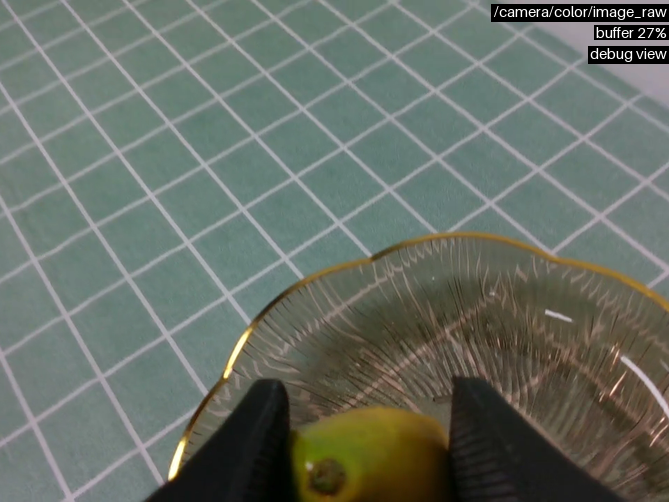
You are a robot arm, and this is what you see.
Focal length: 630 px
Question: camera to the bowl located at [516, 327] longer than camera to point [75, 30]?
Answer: No.

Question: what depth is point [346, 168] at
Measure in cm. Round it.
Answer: 36 cm.

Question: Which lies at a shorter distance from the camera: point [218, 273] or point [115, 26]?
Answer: Point [218, 273].

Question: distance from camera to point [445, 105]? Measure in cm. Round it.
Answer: 39 cm.

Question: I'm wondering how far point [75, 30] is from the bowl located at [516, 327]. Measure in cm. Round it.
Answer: 35 cm.

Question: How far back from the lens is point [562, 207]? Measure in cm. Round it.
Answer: 34 cm.

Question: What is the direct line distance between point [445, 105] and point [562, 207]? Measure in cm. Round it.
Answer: 10 cm.

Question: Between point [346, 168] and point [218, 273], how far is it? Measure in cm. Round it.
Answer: 10 cm.

